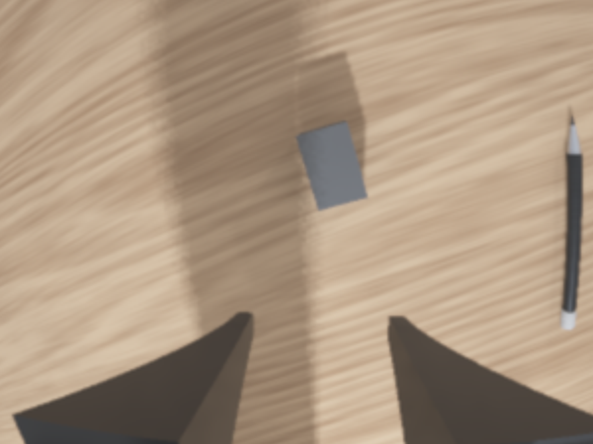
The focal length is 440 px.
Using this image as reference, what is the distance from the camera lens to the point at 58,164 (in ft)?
0.804

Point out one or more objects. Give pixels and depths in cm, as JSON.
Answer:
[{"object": "pen", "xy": [572, 227], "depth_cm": 21.9}, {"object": "block", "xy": [333, 164], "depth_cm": 20.0}]

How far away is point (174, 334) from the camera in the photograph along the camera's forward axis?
269 mm

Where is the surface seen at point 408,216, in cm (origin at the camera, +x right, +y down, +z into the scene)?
(6.2, -0.4, 23.6)

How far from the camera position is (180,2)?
21.5 centimetres

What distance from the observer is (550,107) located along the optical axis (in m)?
0.211

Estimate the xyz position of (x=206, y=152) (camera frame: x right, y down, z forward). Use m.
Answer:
(-0.050, -0.039, 0.236)

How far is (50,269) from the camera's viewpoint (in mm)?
265

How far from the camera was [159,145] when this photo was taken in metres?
0.237

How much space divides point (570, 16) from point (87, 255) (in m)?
0.326

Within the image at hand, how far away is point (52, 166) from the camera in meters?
0.246

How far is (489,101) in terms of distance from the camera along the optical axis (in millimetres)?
215
